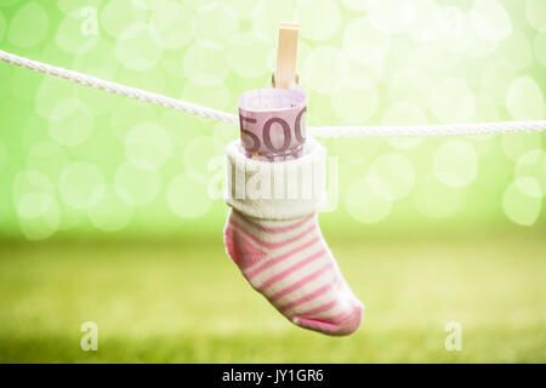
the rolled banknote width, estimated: 3.2 cm.
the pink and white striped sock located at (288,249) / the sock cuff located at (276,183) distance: 3.7 cm.
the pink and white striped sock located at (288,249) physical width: 4.1 cm.
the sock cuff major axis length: 4.5 cm.
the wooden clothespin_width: 0.9 cm.
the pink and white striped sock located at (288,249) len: 10.0 cm.
